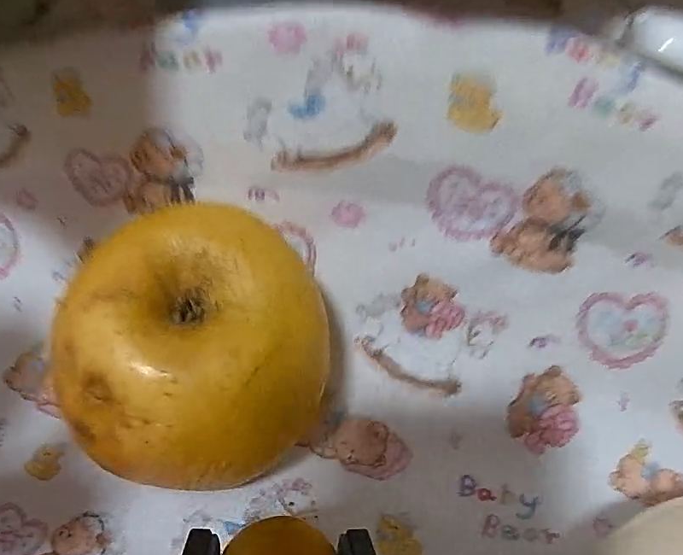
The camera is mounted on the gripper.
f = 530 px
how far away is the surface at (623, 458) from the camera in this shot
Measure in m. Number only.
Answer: 0.182
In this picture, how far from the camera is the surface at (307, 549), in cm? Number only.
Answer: 9.9
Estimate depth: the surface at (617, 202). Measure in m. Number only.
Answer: 0.153
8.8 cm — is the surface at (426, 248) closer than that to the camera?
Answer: no
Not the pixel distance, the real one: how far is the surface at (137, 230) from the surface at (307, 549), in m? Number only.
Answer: 0.098
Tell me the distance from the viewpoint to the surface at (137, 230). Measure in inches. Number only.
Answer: 5.6
